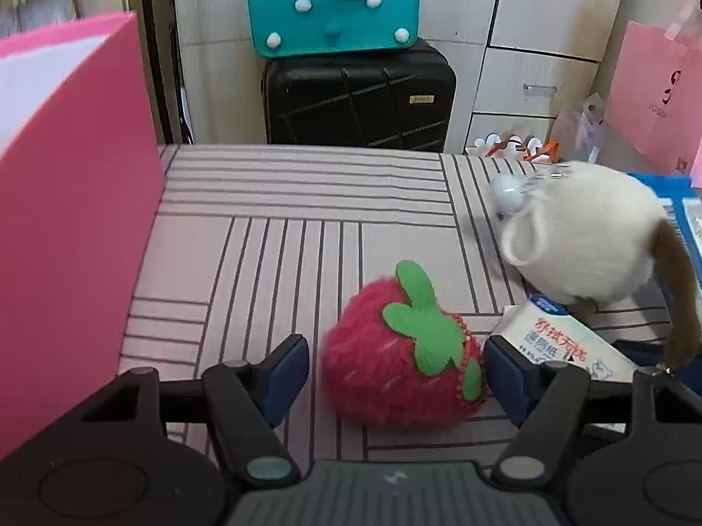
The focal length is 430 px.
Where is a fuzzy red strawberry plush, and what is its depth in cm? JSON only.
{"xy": [401, 362], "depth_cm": 13.4}
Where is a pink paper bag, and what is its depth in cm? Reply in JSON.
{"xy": [671, 97], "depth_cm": 68.2}
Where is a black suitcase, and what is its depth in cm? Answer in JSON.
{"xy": [395, 97], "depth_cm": 74.0}
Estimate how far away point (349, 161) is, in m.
0.278
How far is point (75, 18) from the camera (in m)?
0.717
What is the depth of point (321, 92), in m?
0.705
